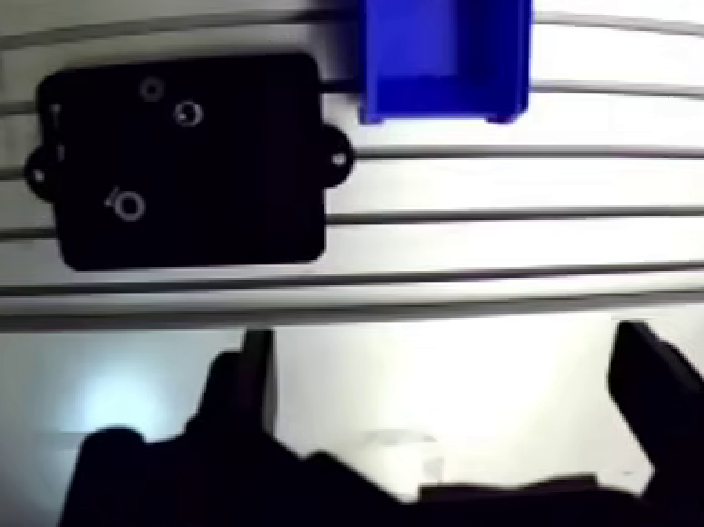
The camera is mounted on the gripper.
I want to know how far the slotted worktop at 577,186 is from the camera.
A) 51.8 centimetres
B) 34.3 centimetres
A
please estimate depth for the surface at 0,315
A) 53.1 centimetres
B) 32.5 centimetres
A
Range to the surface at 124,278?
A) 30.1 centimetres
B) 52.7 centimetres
B
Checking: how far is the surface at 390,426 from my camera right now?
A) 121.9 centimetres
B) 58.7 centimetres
B
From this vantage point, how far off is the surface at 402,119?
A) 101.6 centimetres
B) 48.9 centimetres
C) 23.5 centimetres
B
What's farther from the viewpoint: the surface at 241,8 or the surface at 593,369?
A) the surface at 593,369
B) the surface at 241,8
A
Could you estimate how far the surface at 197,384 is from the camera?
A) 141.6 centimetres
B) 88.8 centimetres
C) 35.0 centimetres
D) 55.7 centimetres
D
